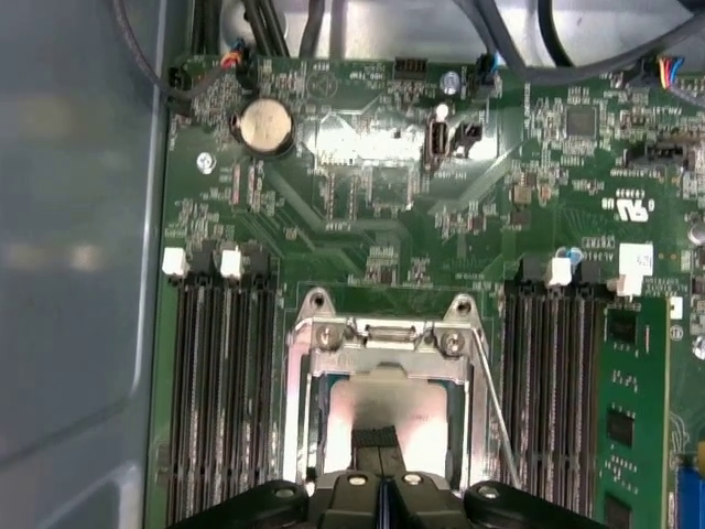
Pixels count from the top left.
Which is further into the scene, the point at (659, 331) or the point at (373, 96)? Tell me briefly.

I think the point at (373, 96).

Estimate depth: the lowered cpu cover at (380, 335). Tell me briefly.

Roughly 6.4 inches.

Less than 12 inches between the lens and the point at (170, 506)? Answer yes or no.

Yes

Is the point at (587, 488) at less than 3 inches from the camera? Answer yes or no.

No

